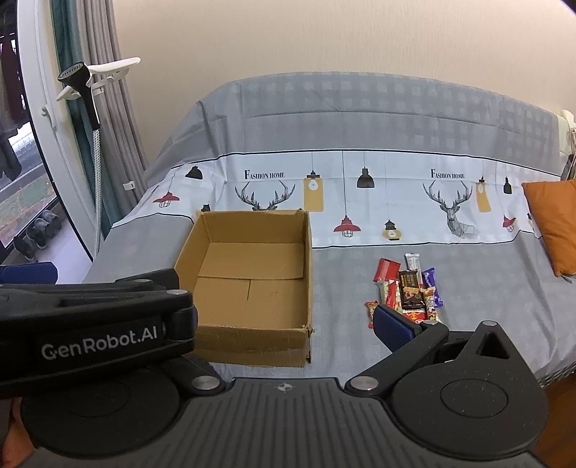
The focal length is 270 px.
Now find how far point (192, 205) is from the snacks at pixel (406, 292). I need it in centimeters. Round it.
60

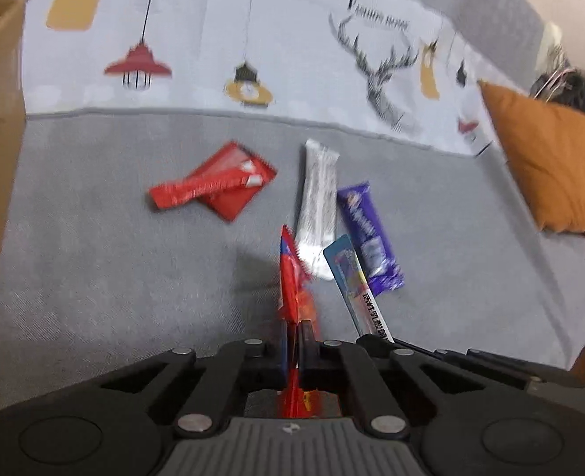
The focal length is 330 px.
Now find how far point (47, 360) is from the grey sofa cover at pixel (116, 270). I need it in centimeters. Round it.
8

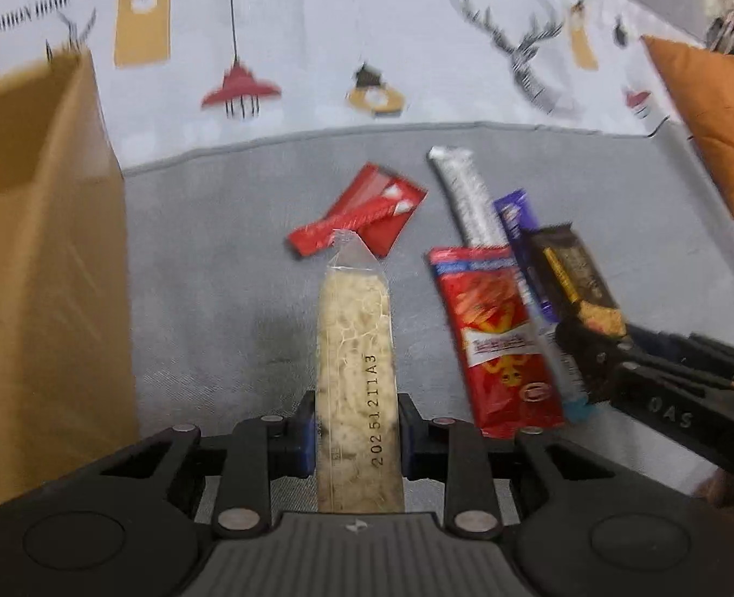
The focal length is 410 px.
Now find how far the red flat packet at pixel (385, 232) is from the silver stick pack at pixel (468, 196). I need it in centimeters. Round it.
9

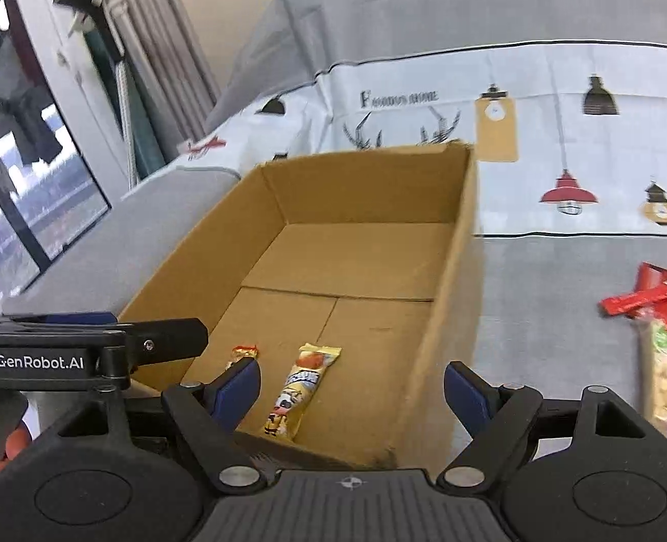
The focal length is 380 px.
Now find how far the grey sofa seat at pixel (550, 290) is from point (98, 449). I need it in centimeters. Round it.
40

